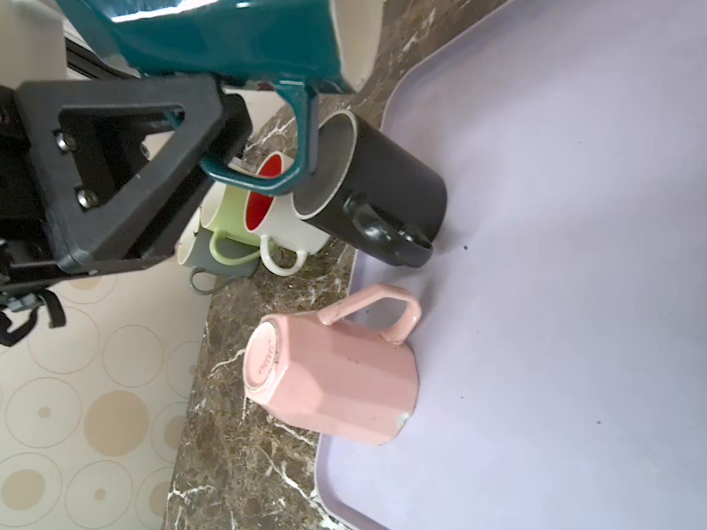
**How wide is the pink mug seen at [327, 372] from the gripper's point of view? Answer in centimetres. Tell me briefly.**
The pink mug seen at [327, 372] is approximately 12.2 cm in width.

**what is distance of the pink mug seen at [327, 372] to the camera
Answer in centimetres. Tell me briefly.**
The range from the camera to the pink mug seen at [327, 372] is 26.6 cm.

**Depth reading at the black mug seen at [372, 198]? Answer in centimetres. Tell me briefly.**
The distance between the lens and the black mug seen at [372, 198] is 29.1 cm.

